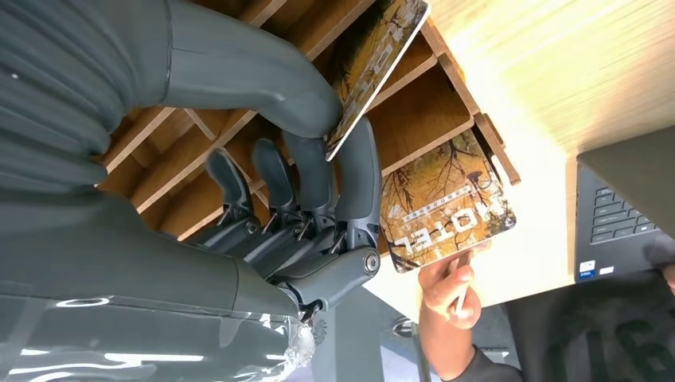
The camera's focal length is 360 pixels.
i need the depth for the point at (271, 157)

The camera is 0.18 m from the point at (271, 157).

